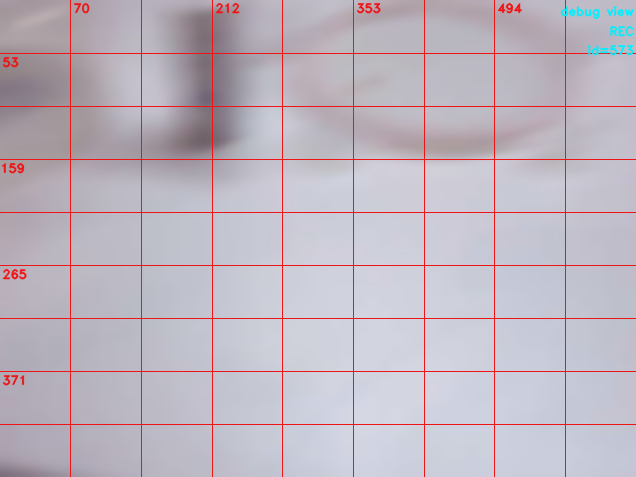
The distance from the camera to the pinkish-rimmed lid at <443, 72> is 38.4 centimeters.
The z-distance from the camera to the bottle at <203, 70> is 31.4 centimeters.
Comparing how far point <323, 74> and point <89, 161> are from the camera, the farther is point <323, 74>.
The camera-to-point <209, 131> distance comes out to 33.4 centimeters.
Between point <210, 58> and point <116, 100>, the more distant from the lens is point <116, 100>.
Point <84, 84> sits 38.0 centimeters from the camera.
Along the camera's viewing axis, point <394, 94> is 36.8 centimeters out.
